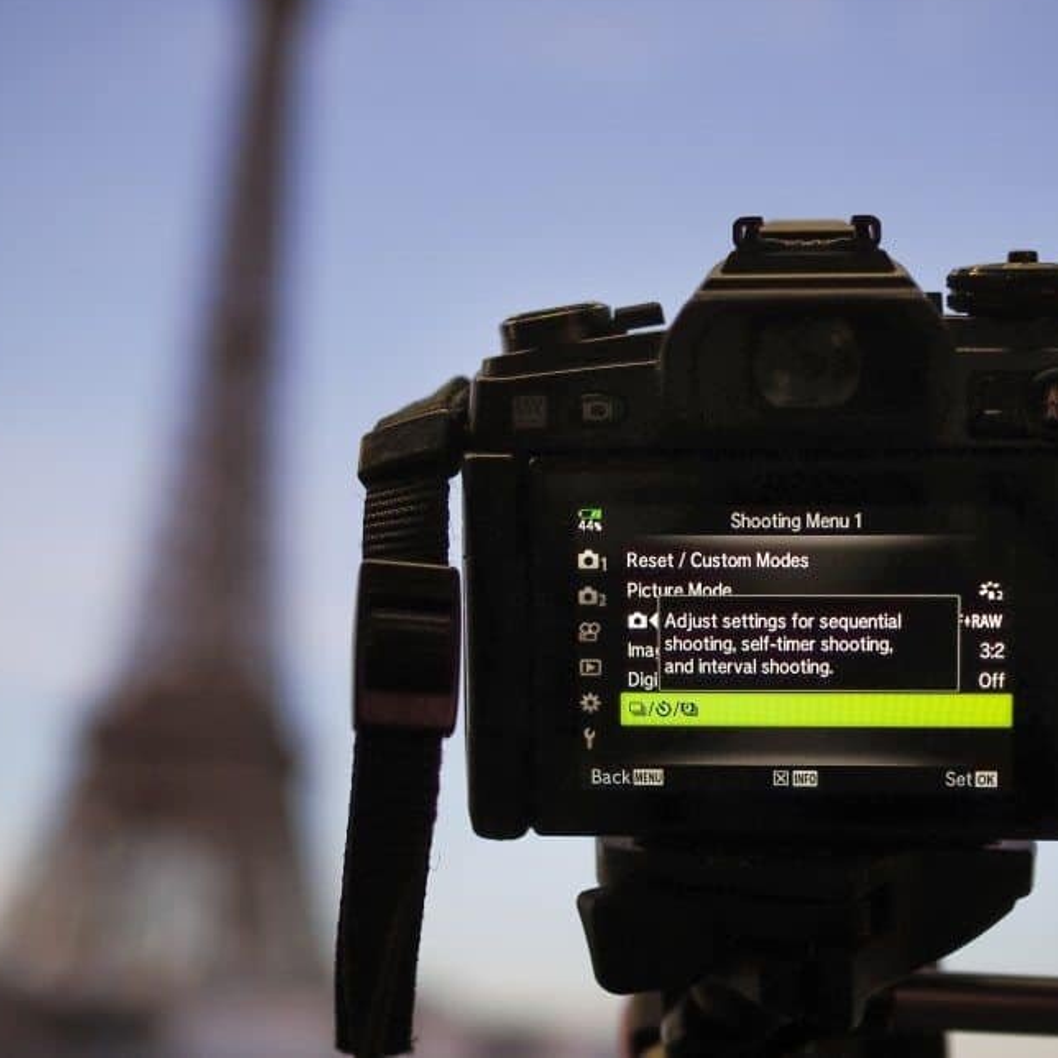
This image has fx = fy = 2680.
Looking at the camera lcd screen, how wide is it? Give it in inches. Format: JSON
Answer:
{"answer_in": 2.5}
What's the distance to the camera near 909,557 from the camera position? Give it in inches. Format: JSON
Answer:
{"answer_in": 14.5}
